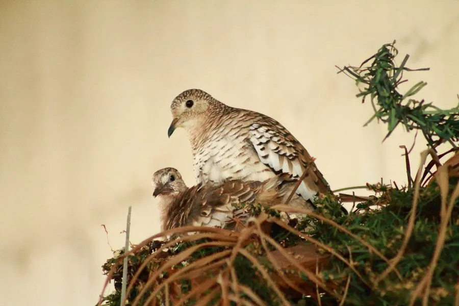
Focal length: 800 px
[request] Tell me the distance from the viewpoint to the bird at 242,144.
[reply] 24.3 inches.
